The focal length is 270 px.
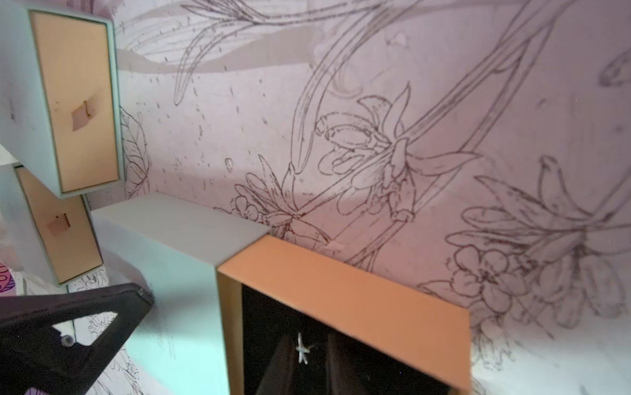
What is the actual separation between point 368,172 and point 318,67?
1.53 inches

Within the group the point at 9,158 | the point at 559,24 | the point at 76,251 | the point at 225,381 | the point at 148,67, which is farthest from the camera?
the point at 9,158

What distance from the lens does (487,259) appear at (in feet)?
0.282

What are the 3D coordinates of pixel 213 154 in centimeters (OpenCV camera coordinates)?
(-5.0, -2.0, 13.2)

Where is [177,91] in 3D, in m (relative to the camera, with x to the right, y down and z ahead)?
(-0.069, -0.049, 0.132)

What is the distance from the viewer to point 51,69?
12.8 centimetres

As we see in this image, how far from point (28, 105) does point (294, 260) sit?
0.539 ft

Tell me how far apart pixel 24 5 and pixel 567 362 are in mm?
240

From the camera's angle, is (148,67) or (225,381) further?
(148,67)

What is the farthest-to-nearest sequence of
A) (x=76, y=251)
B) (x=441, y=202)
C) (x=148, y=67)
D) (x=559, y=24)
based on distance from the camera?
(x=76, y=251), (x=148, y=67), (x=441, y=202), (x=559, y=24)

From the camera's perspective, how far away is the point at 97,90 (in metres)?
0.149

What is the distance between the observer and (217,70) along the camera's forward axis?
11.7 centimetres

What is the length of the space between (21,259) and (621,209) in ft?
1.276

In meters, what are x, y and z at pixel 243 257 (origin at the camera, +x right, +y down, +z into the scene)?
(-0.029, 0.022, 0.107)

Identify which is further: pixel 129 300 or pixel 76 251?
pixel 76 251

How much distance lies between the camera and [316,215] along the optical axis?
11.2 centimetres

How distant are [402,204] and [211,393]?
4.72 inches

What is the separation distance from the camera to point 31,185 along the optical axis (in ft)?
0.623

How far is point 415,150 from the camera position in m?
0.087

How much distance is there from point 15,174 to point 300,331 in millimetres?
228

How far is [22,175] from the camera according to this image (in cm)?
18.6

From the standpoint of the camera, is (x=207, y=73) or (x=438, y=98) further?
(x=207, y=73)

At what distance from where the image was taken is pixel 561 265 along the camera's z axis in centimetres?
7.7
